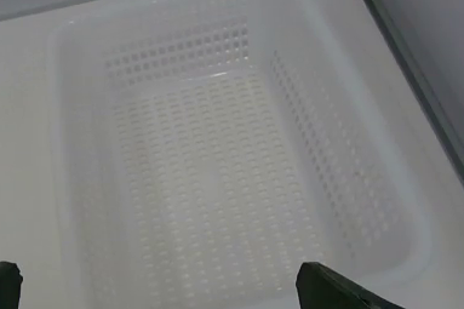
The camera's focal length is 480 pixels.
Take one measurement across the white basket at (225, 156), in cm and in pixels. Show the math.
Real size ≈ 26.9 cm
Opposite edges: (59, 191), (379, 118)
Size in pixels = √((379 - 59)² + (191 - 118)²) = 328 px
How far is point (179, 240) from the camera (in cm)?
46.8
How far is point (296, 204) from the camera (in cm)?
47.1
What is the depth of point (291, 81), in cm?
51.2
